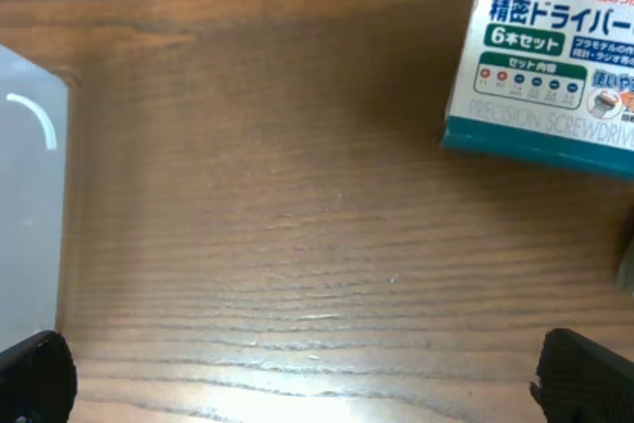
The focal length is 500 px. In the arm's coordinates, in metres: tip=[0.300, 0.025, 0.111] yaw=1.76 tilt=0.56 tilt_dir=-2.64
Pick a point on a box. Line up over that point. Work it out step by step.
Box: at (561, 100)
Spot straight below the gripper: (350, 299)
Gap right in the image ≈ 0.082 m
Gap up in the image ≈ 0.078 m
Image right, in the arm's axes = (cos(yaw), sin(yaw)) = (cos(1.76), sin(1.76)) = (-0.188, 0.982)
Image up, in the arm's axes = (-sin(yaw), cos(yaw)) = (-0.982, -0.188)
Move = gap right × image right + gap up × image up = 0.082 × (-0.188, 0.982) + 0.078 × (-0.982, -0.188) = (-0.092, 0.066) m
Target = tip + move = (0.300, 0.025) + (-0.092, 0.066) = (0.208, 0.091) m
Length of the move = √((-0.092)² + 0.066²) = 0.113 m
Lined up already (within 0.02 m)? 0.113 ≥ 0.02, so no
